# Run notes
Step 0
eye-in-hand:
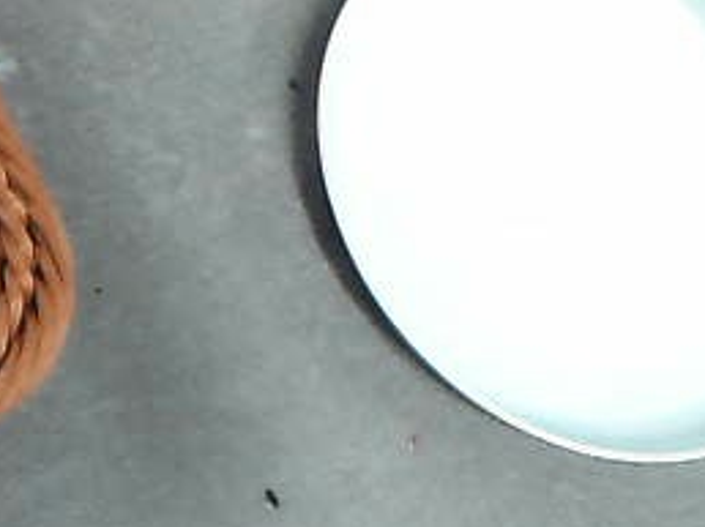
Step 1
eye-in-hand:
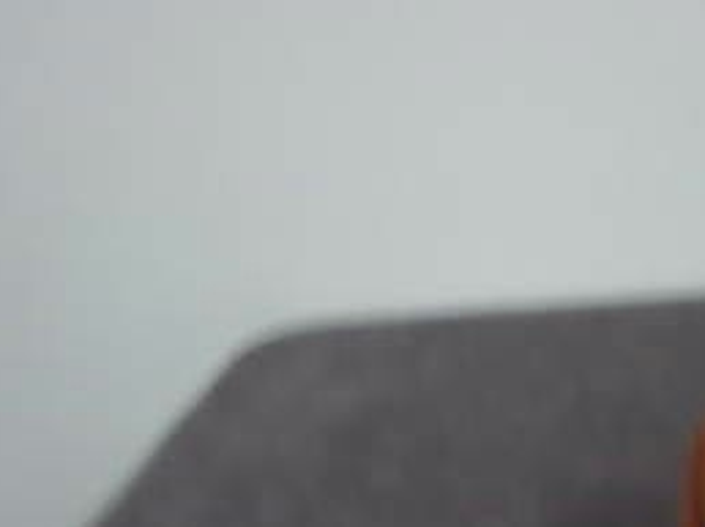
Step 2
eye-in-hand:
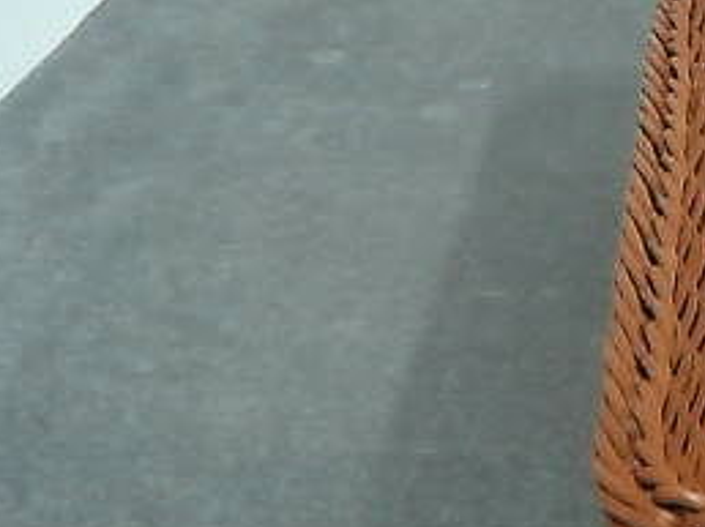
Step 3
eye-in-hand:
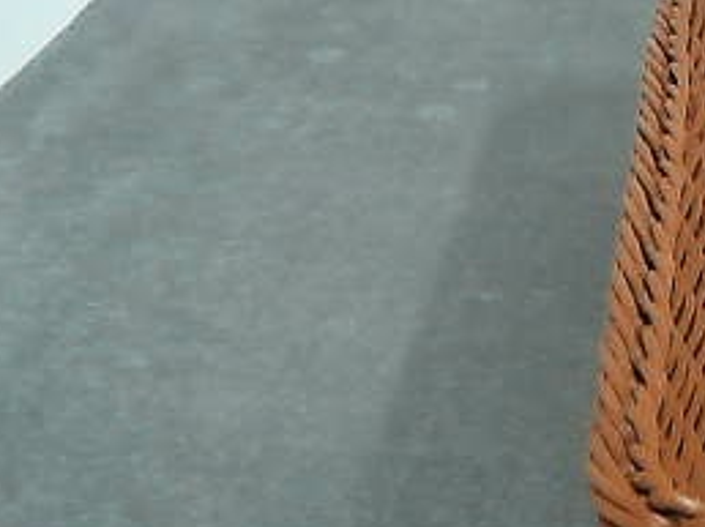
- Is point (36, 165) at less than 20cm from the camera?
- No.
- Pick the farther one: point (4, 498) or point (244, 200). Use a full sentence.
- Between point (4, 498) and point (244, 200), the object deeper in the scene is point (244, 200).
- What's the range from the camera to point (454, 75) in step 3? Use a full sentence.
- Measured from the camera, point (454, 75) in step 3 is 52.3cm away.
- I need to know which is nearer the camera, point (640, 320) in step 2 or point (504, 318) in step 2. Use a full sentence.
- Of the two, point (640, 320) in step 2 and point (504, 318) in step 2, the one nearest the camera is point (640, 320) in step 2.
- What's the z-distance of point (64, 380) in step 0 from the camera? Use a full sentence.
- Relative to the camera, point (64, 380) in step 0 sits at a depth of 32.3cm.
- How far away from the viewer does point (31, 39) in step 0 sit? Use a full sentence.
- The depth of point (31, 39) in step 0 is 35.5cm.
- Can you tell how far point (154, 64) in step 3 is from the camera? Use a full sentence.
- Along the camera's viewing axis, point (154, 64) in step 3 is 57.3cm out.
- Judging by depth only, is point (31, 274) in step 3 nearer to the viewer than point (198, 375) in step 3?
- No.
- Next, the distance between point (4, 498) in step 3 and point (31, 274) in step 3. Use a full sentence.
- The Euclidean distance from point (4, 498) in step 3 to point (31, 274) in step 3 measures 11.1cm.
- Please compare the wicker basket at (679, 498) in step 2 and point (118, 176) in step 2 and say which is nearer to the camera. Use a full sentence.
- Looking at the wicker basket at (679, 498) in step 2 and point (118, 176) in step 2, what sits nearer the lens is the wicker basket at (679, 498) in step 2.
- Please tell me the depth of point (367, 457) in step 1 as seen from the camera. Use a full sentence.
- From where the picture was taken, point (367, 457) in step 1 is about 62.8cm away.
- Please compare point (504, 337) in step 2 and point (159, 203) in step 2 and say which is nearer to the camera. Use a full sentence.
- Comparing how far point (504, 337) in step 2 and point (159, 203) in step 2 are from the camera, the nearer is point (504, 337) in step 2.
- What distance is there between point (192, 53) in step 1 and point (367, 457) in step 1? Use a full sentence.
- Going straight from point (192, 53) in step 1 to point (367, 457) in step 1 covers 28.3cm.
